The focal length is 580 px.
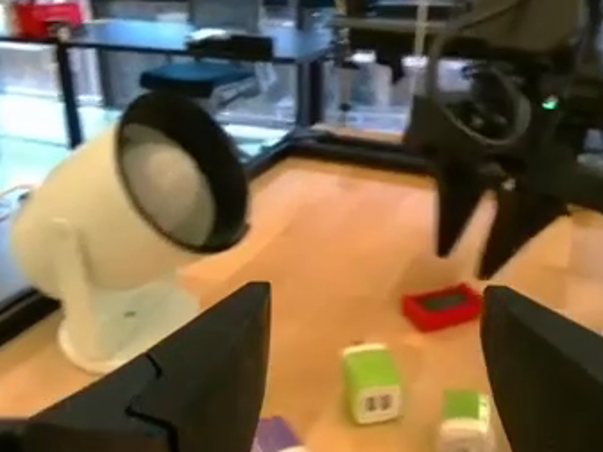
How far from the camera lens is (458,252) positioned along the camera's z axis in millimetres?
568

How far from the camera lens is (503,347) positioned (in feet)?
0.31

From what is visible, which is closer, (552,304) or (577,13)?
(577,13)

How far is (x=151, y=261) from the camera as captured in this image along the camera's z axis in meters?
0.36

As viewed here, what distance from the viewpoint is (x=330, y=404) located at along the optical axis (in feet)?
1.24

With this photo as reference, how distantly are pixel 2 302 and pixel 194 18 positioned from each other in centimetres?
287.9

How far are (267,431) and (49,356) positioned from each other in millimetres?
195

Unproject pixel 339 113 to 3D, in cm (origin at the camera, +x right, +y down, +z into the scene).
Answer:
(16.7, -49.6, 253.5)

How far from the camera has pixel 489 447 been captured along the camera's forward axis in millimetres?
319

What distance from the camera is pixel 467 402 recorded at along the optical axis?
0.34 m

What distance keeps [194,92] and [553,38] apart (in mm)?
2702

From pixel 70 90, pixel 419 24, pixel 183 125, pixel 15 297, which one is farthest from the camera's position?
pixel 70 90

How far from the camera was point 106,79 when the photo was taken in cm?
385.7

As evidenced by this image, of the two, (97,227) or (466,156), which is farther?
(466,156)

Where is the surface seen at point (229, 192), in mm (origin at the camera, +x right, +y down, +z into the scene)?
(-50, -24, 414)

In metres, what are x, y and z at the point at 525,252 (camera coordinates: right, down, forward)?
(0.222, 0.027, 0.568)

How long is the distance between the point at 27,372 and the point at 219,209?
174 millimetres

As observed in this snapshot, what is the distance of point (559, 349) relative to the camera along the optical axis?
0.251ft

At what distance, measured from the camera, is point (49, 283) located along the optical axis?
0.40 m

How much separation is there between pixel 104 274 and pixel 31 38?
2550 mm

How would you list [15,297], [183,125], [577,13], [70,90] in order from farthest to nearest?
[70,90] → [15,297] → [183,125] → [577,13]

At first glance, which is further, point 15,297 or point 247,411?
point 15,297

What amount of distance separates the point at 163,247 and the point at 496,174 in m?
0.27
